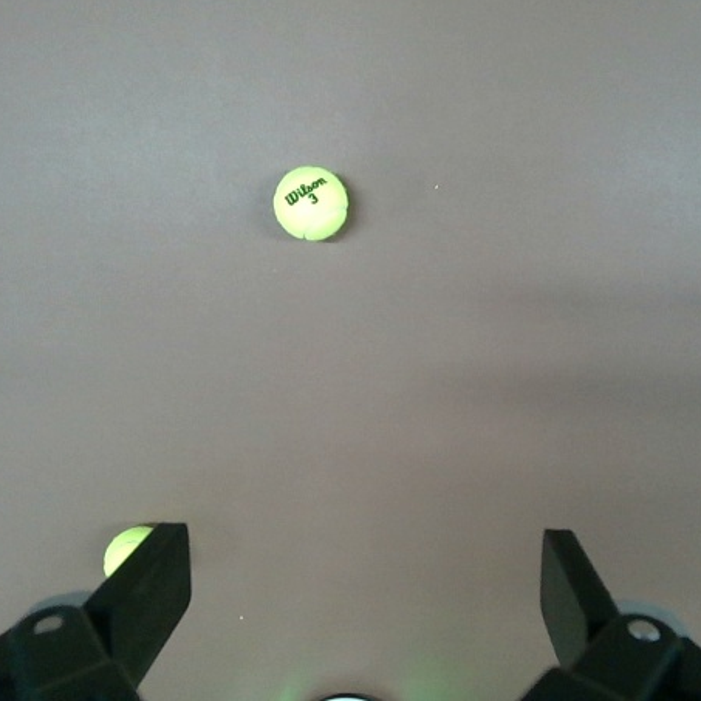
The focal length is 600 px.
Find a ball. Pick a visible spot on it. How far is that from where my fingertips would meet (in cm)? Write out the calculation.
Where the fingertips would meet: pixel (366, 563), depth: about 16.4 cm
Ball: pixel (311, 197), depth: about 54.0 cm
Forward = object depth - fingertip depth = 54.0 - 16.4 = 37.6 cm
Right of the fingertips: about -7.3 cm
Down from the fingertips: about -18.7 cm
Distance = sqrt(forward^2 + right^2 + down^2) = sqrt(37.6^2 + (-7.3)^2 + (-18.7)^2) = 42.6 cm
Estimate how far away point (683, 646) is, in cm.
11.0
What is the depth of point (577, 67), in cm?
58.0
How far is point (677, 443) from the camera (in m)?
0.66
